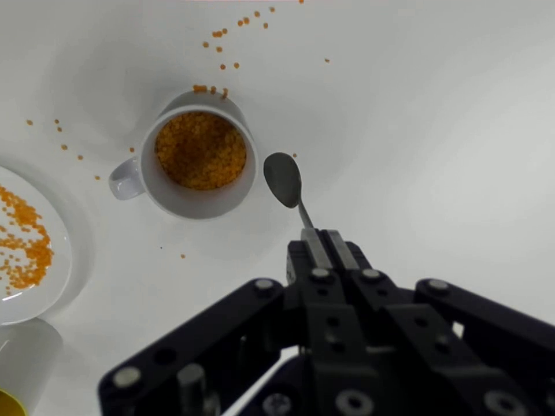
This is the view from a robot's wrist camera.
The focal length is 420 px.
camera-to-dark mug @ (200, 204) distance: 0.360 m.
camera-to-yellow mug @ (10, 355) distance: 0.399 m.
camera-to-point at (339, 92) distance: 0.387 m.
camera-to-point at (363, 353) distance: 0.090 m.
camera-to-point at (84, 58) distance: 0.343 m.
